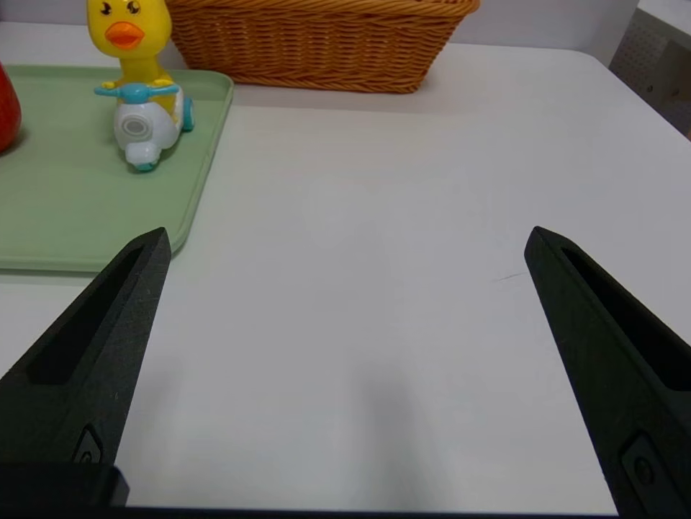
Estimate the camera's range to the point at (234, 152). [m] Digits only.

0.355

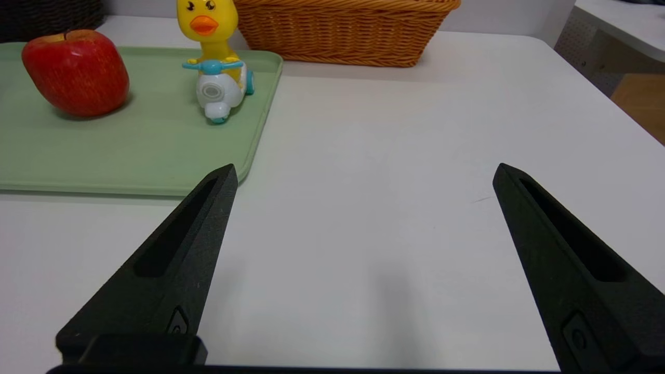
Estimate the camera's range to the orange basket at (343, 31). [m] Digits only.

0.409

